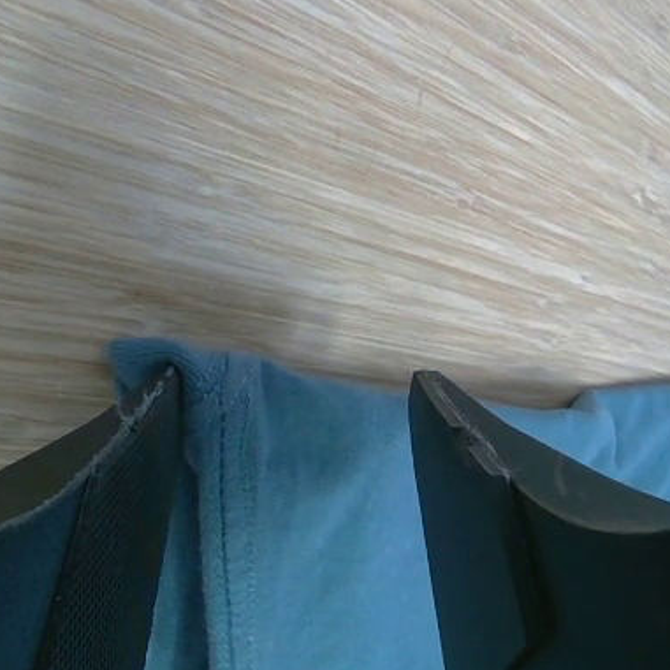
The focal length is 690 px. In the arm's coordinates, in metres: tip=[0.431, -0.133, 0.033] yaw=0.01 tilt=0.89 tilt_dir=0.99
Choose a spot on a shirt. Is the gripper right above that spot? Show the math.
Shirt: at (315, 542)
Going straight down, the gripper lands at: (263, 367)
Offset right in the image ≈ 0.016 m
Offset up in the image ≈ -0.049 m
Image right, in the arm's axes = (cos(yaw), sin(yaw)) = (cos(0.01), sin(0.01)) = (1.000, 0.010)
Image up, in the arm's axes = (-sin(yaw), cos(yaw)) = (-0.010, 1.000)
Move = offset right * image right + offset up * image up = 0.016 * (1.000, 0.010) + (-0.049) * (-0.010, 1.000) = (0.016, -0.049) m
Goal = tip + move = (0.431, -0.133) + (0.016, -0.049) = (0.447, -0.182) m
Distance to move = sqrt(0.016^2 + (-0.049)^2) = 0.052 m
Lined up (within 0.02 m)? 0.052 >= 0.02, so no
